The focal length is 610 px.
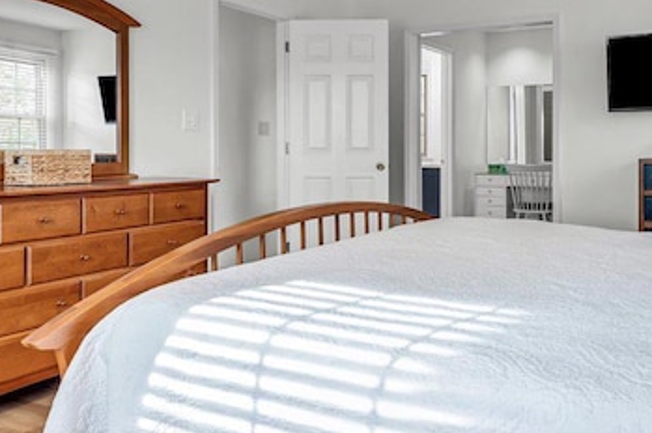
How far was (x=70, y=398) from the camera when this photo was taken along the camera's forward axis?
48.7 inches

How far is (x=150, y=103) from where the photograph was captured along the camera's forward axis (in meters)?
3.66

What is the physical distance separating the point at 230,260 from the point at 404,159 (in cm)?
184

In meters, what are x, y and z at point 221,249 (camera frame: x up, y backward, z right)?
(-0.08, -1.66, -0.27)

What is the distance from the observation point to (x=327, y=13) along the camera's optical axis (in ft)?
16.8

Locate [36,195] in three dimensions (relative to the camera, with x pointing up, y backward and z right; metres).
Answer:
(0.09, -2.59, -1.14)

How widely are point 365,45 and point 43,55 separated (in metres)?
2.31

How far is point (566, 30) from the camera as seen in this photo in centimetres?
441

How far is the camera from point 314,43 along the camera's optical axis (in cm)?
464

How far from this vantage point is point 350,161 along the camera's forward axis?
4.71m

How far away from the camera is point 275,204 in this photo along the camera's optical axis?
5.59 metres

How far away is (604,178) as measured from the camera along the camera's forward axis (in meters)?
4.37

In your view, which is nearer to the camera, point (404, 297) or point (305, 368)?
point (305, 368)

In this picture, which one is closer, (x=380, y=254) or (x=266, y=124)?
(x=380, y=254)

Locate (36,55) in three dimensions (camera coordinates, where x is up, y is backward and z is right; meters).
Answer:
(0.80, -3.12, -1.40)

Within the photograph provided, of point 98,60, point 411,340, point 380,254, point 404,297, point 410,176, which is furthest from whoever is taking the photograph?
point 410,176

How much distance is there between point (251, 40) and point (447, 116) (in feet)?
7.39

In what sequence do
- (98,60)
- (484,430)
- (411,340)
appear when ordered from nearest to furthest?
(484,430) < (411,340) < (98,60)

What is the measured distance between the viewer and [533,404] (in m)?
0.79

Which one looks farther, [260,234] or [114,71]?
[114,71]

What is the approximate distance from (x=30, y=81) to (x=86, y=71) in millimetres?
300

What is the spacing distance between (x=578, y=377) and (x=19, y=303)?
92.9 inches

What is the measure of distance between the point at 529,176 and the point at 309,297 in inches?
234
